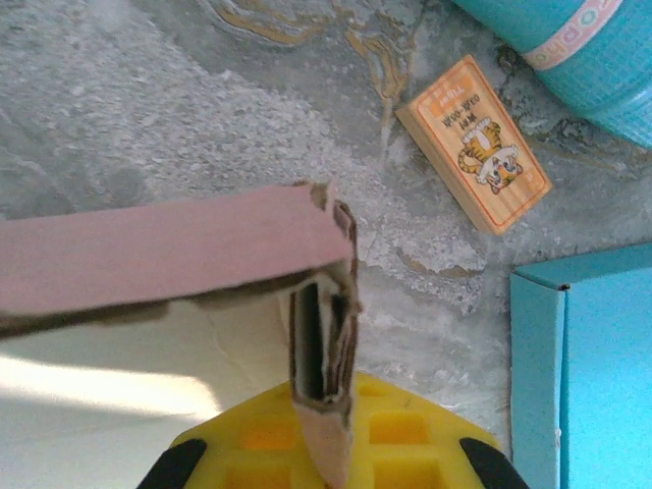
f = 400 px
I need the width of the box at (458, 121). About 0.031m
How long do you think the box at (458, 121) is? About 0.059m
